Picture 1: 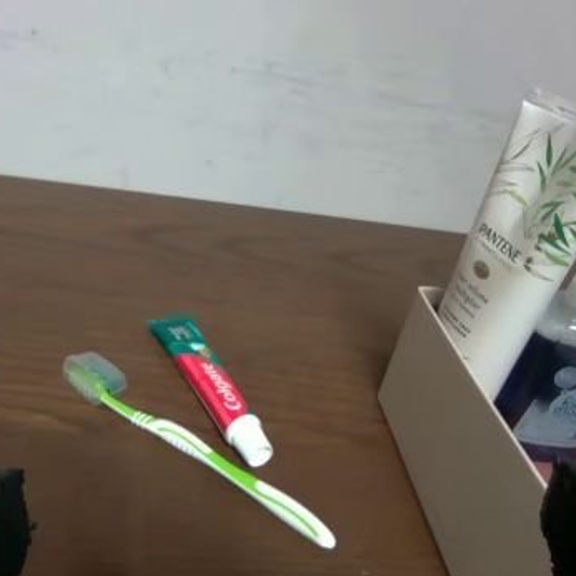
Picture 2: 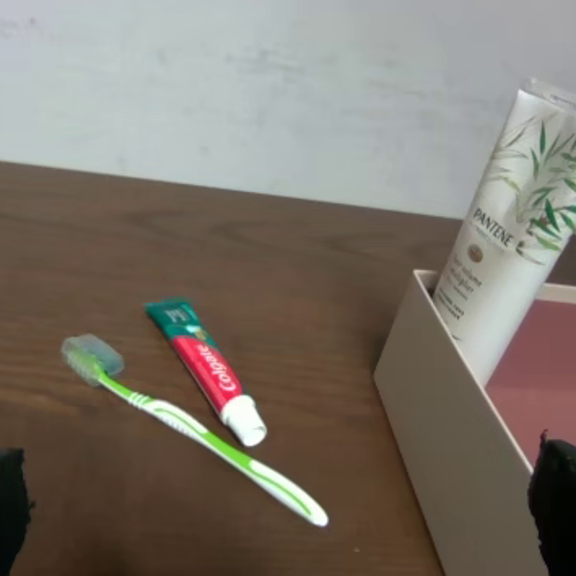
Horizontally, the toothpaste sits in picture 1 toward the left.
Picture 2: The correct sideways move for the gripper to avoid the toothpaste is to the right.
